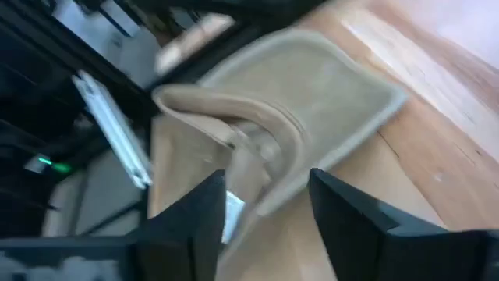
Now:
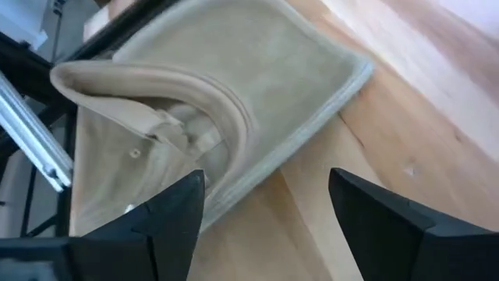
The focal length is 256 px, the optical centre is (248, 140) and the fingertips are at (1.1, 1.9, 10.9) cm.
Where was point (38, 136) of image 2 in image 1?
[130, 143]
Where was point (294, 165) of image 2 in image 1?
[343, 171]
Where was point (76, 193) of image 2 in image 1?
[157, 189]
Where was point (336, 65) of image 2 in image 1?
[376, 94]
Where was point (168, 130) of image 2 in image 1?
[242, 141]
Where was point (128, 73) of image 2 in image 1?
[211, 96]
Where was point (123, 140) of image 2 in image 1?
[200, 149]
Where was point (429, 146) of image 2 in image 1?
[455, 159]
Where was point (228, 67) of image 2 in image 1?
[287, 94]
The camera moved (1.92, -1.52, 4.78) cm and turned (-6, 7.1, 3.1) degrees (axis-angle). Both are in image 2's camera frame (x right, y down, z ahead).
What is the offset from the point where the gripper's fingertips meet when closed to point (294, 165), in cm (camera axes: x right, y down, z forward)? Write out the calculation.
Match in image 1: (343, 171)
Lens distortion: small
Corrected for the turn = (343, 171) rotated by (6, -7.1, -3.1) degrees = (309, 139)
Shift in y = 139 - 165 = -26 px
Pixels from centre = 139 - 140 = -1 px
Depth = (focal length * move down - pixels from centre * move ahead) / shift = (256 * (-1.52) - (-1) * 4.78) / (-26) = (-389.12 - (-4.78)) / (-26) = -384.34 / (-26) = 14.8 cm
Right of the camera = (x - centre x) * depth / focal length = (294 - 248) * 14.8 / 256 = 2.7 cm
Down from the camera = (y - centre y) * depth / focal length = (165 - 140) * 14.8 / 256 = 1.4 cm
Offset = (right, down, depth) - fingertips = (2.7, 1.4, 14.8) - (1.1, 1.9, 10.9) = (1.6, -0.5, 3.9) cm
Is that point where the fingertips would close? no
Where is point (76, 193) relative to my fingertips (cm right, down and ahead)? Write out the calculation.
Match in image 1: (157, 189)
Lens distortion: small
Corrected for the turn = (157, 189) rotated by (6, -7.1, -3.1) degrees = (123, 169)
Shift in x = 123 - 76 = 47 px
Pixels from centre = 123 - 248 = -125 px
Depth = (focal length * move right - pixels from centre * move ahead) / shift = (256 * 1.92 - (-125) * 4.78) / 47 = (491.52 - (-597.5)) / 47 = 1089.02 / 47 = 23.2 cm
Right of the camera ≈ -15.8 cm
Down from the camera ≈ 4.8 cm
Offset = (right, down, depth) - fingertips = (-15.8, 4.8, 23.2) - (1.1, 1.9, 10.9) = (-16.9, 2.9, 12.3) cm
Is that point where the fingertips would close? no
